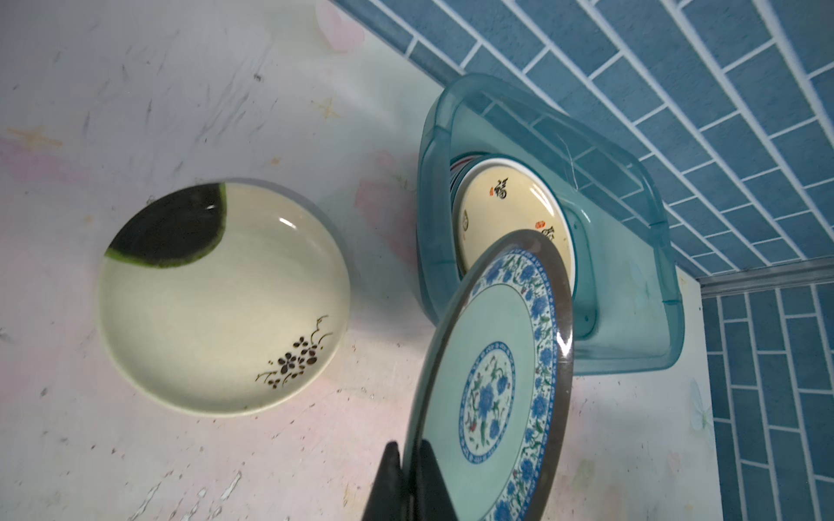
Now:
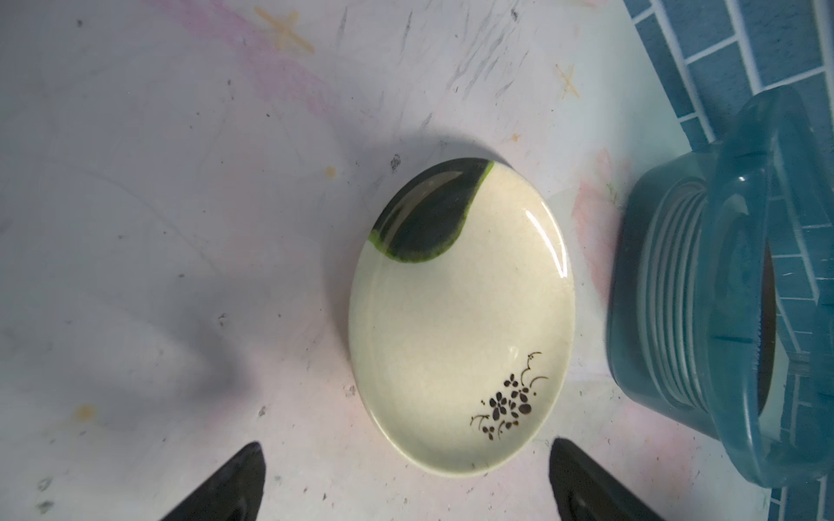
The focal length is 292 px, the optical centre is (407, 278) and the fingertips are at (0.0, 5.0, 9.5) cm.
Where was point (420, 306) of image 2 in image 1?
[187, 298]
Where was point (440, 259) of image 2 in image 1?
[203, 260]
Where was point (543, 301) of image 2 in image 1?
[321, 274]
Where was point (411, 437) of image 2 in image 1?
[179, 393]
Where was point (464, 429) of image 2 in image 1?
[247, 384]
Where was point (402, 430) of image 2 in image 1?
[170, 389]
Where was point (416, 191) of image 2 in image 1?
[150, 217]
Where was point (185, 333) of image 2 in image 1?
out of view
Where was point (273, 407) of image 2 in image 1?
[54, 388]
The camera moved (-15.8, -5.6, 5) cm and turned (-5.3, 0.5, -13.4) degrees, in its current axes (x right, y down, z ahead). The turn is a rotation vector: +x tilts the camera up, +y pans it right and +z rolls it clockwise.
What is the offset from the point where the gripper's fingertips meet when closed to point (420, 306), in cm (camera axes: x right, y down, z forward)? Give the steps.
Match in image 1: (187, 298)
Lens distortion: small
Corrected for the turn = (187, 298) rotated by (5.3, -0.5, 13.4) degrees = (186, 219)
Shift in x = 186 - 420 = -234 px
Pixels from centre = 186 - 407 = -221 px
Depth = (focal length * move right - pixels from centre * move ahead) / shift = (292 * (-15.8) - (-221) * 5) / (-234) = (-4613.6 - (-1105)) / (-234) = -3508.6 / (-234) = 15.0 cm
Right of the camera = (x - centre x) * depth / focal length = (420 - 407) * 15.0 / 292 = 0.7 cm
Down from the camera = (y - centre y) * depth / focal length = (306 - 278) * 15.0 / 292 = 1.4 cm
From the fingertips = (right, down, depth) - fingertips = (0.7, 1.4, 15.0) - (0.0, 5.0, 9.5) = (0.7, -3.6, 5.5) cm
Would the fingertips close on that exact spot? no
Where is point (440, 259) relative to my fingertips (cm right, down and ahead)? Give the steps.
Match in image 1: (203, 260)
Lens distortion: small
Corrected for the turn = (203, 260) rotated by (5.3, -0.5, 13.4) degrees = (209, 184)
Shift in x = 209 - 440 = -231 px
Pixels from centre = 209 - 407 = -198 px
Depth = (focal length * move right - pixels from centre * move ahead) / shift = (292 * (-15.8) - (-198) * 5) / (-231) = (-4613.6 - (-990)) / (-231) = -3623.6 / (-231) = 15.7 cm
Right of the camera = (x - centre x) * depth / focal length = (440 - 407) * 15.7 / 292 = 1.8 cm
Down from the camera = (y - centre y) * depth / focal length = (259 - 278) * 15.7 / 292 = -1.0 cm
From the fingertips = (right, down, depth) - fingertips = (1.8, -1.0, 15.7) - (0.0, 5.0, 9.5) = (1.8, -6.0, 6.2) cm
Would the fingertips close on that exact spot? no
